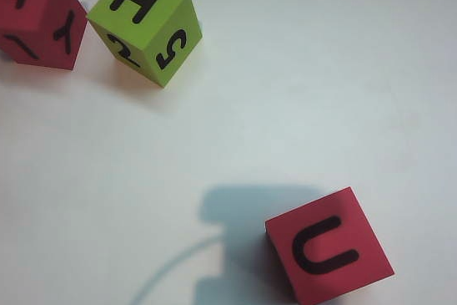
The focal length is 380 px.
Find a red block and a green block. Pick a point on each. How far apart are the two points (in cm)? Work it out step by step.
Red block: pixel (329, 251), depth ≈ 19.8 cm
Green block: pixel (149, 30), depth ≈ 24.3 cm
Gap in the image plane ≈ 16.8 cm
Depth gap = 24.3 − 19.8 = 4.5 cm
Total distance = √(gap in the image plane² + depth gap²) = √(16.8² + 4.5²) = 17.4 cm
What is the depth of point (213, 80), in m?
0.284
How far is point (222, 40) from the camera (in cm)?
29.1
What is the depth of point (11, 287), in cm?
26.8
